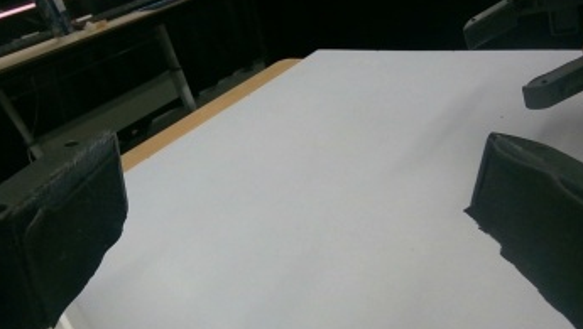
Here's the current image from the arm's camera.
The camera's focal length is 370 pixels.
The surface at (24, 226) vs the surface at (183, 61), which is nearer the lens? The surface at (24, 226)
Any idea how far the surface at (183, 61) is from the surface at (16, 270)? 243.6 cm
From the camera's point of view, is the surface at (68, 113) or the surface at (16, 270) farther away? The surface at (68, 113)
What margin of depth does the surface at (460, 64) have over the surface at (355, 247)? 23.6 cm
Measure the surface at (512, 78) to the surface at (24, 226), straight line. 52.3 cm
